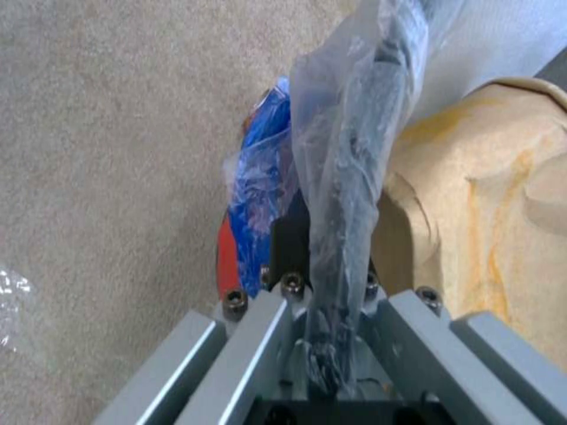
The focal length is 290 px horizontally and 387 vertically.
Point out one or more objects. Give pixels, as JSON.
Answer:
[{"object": "clear liner bag", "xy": [342, 177]}]

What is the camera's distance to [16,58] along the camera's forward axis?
0.281 metres

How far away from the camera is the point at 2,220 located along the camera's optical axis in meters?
0.269

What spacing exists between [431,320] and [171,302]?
1.109ft

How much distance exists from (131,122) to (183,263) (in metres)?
0.144

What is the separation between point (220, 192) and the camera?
413 millimetres

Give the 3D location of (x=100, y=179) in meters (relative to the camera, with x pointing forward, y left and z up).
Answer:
(0.320, 0.205, 0.027)

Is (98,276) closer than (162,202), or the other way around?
(98,276)

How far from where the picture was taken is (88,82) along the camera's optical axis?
315mm

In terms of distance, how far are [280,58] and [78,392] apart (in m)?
0.453

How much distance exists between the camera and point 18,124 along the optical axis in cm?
27.9

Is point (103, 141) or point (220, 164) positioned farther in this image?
point (220, 164)

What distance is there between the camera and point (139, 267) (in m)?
0.339

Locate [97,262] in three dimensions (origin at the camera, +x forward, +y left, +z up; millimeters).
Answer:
(312, 203, -42)

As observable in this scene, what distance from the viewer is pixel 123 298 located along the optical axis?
0.325 m

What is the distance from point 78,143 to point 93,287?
0.387 ft

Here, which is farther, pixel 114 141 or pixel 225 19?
pixel 225 19

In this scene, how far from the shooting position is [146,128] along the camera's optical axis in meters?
0.353
